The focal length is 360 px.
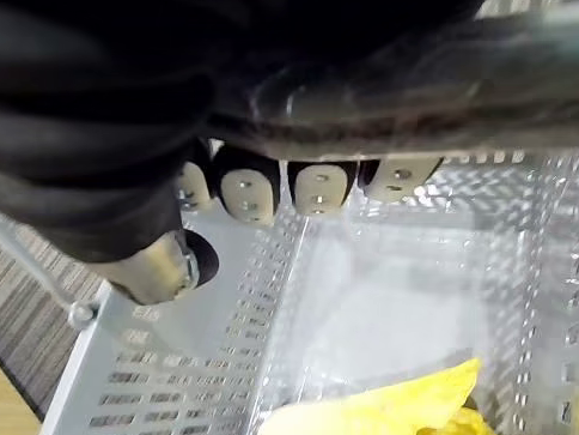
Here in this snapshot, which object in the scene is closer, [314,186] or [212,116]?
[212,116]

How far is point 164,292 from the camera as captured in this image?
97 mm

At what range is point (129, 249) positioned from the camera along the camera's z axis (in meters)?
0.075

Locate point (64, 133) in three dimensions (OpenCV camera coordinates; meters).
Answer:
(-0.032, -0.012, 0.049)

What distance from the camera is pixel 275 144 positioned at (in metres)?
0.067

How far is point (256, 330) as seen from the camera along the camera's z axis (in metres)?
0.331

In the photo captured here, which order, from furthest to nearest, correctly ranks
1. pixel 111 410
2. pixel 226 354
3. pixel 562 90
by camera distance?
pixel 226 354
pixel 111 410
pixel 562 90

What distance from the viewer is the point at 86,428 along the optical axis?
0.186 m

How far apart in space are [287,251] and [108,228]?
30.4 cm

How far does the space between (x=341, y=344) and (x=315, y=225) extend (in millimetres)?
124

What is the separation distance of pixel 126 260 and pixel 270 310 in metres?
0.289

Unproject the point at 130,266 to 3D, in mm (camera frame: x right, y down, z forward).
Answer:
(-37, 11, 81)

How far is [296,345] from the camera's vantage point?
13.75 inches

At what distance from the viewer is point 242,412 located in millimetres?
324

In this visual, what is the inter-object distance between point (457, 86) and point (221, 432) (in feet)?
1.078

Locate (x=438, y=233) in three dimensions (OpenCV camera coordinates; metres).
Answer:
(0.135, 0.015, 0.344)

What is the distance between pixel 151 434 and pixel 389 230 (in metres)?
0.266

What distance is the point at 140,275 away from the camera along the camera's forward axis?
8.6 centimetres

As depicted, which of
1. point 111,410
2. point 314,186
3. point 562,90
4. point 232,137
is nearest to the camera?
point 562,90

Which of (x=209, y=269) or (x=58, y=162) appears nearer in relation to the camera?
(x=58, y=162)

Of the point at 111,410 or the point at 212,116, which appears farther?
the point at 111,410

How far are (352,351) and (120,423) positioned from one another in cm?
20.2

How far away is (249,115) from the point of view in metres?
0.065
